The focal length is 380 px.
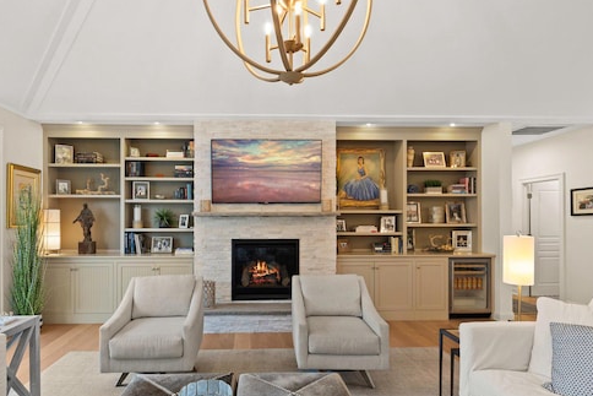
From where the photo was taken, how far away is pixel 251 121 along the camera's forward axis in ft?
16.7

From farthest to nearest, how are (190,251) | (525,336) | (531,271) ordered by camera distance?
(190,251) → (531,271) → (525,336)

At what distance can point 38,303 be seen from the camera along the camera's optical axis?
163 inches

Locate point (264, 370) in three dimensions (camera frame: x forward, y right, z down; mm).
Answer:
(3284, -293, 1529)

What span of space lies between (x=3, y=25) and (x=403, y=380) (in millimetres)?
4576

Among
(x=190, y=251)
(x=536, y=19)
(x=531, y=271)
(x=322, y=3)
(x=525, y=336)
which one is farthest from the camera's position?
(x=190, y=251)

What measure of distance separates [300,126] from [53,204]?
3629mm

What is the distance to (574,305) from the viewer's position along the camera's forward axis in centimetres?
237

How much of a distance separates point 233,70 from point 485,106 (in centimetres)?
318

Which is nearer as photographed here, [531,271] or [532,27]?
[531,271]

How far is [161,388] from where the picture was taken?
6.34 ft

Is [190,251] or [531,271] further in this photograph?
[190,251]

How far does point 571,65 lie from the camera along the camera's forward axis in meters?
4.75

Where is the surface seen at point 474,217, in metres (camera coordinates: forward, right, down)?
(5.61, 2.51, 0.29)

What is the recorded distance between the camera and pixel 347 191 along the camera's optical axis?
5676 mm

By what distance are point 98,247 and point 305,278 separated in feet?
11.2

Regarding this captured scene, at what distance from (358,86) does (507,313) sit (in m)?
3.54

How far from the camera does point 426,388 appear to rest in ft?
9.98

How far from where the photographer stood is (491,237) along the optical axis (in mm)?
5273

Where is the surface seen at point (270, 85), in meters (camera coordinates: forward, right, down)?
(4.70, -0.34, -1.37)

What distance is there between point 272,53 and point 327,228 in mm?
2287

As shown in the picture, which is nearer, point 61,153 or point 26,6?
point 26,6

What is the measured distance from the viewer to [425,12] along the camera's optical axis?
13.6 feet
